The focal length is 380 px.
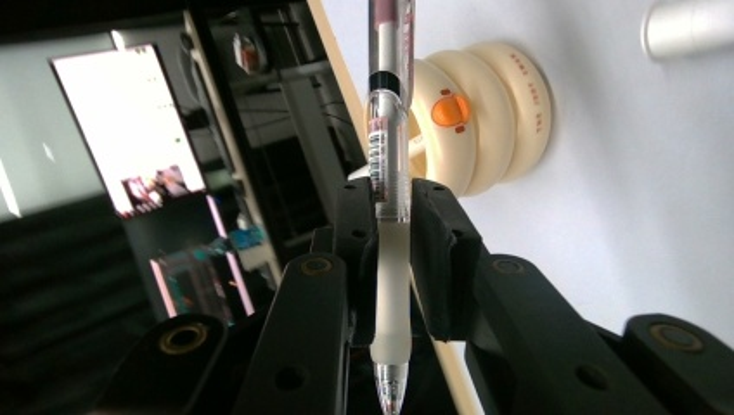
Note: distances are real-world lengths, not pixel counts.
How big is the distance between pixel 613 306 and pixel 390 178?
0.245 metres

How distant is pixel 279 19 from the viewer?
2.298m

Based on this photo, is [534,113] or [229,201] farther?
[229,201]

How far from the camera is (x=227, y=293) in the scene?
4.887 feet

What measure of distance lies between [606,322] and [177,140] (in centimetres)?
144.3

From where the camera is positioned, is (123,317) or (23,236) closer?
(23,236)

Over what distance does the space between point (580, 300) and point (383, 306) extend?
0.822 ft

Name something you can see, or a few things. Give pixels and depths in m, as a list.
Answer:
- holder [490, 111]: 0.222 m

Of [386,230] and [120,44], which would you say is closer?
[386,230]

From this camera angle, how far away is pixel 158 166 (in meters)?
1.368

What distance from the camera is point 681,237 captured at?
0.206 meters

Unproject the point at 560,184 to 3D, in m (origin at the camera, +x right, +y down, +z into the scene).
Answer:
(0.137, -0.017, 0.265)

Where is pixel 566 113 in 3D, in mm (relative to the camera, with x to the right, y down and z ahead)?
(130, -61, 242)

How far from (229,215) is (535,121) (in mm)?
1486

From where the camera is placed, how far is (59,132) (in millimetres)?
1762

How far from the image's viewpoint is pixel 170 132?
135.3cm

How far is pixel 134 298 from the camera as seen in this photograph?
1.939 metres

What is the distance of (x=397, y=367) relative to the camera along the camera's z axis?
0.309 ft
